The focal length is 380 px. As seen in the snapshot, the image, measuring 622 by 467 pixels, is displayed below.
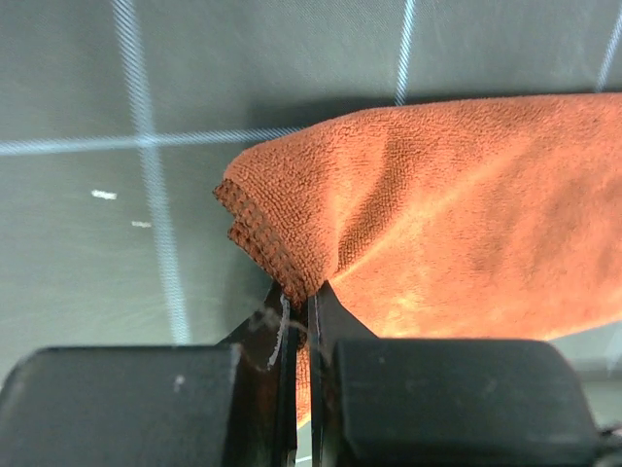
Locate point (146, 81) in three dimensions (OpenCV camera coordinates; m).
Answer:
(-0.062, -0.057, 0.141)

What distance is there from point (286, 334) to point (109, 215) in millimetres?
112

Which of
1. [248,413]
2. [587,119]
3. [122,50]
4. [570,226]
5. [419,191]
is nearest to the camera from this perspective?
[248,413]

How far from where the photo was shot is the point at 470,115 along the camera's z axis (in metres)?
0.16

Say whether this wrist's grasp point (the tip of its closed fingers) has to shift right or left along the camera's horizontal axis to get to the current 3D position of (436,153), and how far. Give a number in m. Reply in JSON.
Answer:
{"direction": "right", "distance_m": 0.055}

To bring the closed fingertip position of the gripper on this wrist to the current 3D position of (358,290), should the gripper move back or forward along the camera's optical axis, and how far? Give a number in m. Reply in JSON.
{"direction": "forward", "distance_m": 0.026}

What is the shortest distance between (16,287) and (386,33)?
0.19 m

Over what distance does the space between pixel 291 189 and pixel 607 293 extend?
217mm

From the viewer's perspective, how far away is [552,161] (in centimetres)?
18.3

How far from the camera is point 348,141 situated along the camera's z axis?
0.460ft

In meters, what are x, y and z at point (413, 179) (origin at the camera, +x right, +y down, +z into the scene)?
(0.041, -0.023, 0.155)

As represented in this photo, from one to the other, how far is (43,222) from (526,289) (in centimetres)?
23.7

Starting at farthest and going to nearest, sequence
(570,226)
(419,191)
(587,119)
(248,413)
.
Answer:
(570,226) > (587,119) > (419,191) > (248,413)

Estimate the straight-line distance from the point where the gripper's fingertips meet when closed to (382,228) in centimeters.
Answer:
3.9

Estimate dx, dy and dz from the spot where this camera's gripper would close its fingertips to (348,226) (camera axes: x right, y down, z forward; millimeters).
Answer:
(18, -22, 4)

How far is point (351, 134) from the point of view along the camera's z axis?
0.14 metres

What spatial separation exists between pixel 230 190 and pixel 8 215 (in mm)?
96

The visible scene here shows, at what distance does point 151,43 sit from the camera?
0.447ft

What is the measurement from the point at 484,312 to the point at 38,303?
0.720 ft

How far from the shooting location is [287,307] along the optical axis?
4.10 inches

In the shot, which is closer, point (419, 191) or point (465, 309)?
point (419, 191)

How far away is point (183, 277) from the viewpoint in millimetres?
179

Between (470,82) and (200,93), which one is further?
(470,82)

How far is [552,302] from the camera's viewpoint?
8.62 inches

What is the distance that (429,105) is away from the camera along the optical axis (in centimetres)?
15.8

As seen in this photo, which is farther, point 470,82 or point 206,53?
point 470,82

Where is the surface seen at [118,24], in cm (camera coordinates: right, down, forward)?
(-6.8, -7.3, 13.1)
